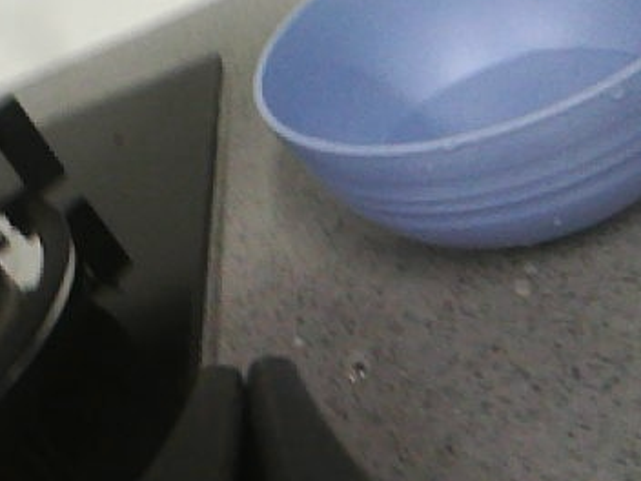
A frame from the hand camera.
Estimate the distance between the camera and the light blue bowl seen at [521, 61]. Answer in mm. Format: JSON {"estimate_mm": 337}
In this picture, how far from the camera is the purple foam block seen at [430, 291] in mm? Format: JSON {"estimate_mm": null}
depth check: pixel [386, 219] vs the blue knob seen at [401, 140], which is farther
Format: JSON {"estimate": null}
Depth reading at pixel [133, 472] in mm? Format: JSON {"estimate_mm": 283}
